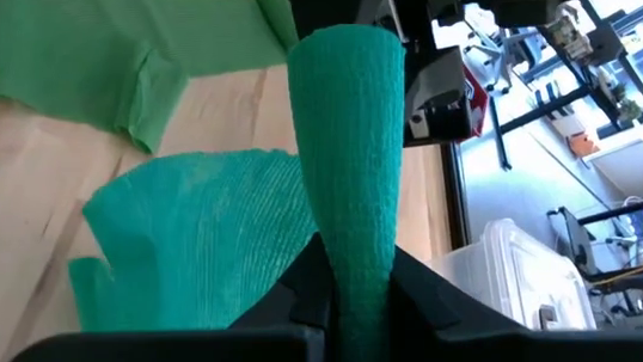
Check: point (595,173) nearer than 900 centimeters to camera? yes
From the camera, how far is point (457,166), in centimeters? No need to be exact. 68 centimeters
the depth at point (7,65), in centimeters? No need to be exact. 29 centimeters
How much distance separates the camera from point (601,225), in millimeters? 3544 millimeters
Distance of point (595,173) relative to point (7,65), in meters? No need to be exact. 5.07 meters
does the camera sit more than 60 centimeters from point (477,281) no
